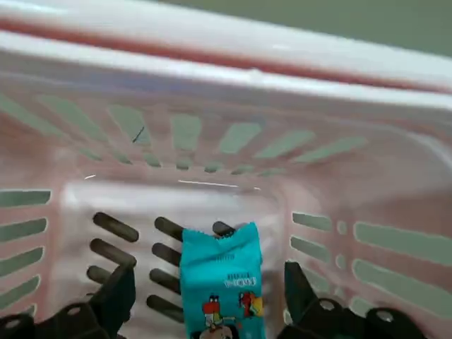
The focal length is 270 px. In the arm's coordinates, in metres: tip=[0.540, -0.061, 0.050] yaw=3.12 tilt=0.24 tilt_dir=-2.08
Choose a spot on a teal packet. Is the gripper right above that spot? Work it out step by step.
Teal packet: pixel (221, 281)
Spot straight below the gripper: (210, 260)
Error right in the image ≈ 0.006 m
Error up in the image ≈ -0.011 m
Image right, in the arm's axes = (cos(yaw), sin(yaw)) = (cos(3.12), sin(3.12)) = (-1.000, 0.022)
Image up, in the arm's axes = (-sin(yaw), cos(yaw)) = (-0.022, -1.000)
Move = error right × image right + error up × image up = 0.006 × (-1.000, 0.022) + (-0.011) × (-0.022, -1.000) = (-0.006, 0.011) m
Target = tip + move = (0.540, -0.061) + (-0.006, 0.011) = (0.534, -0.050) m
Distance to move = √((-0.006)² + 0.011²) = 0.013 m
Lined up (within 0.02 m)? 0.013 < 0.02, so yes
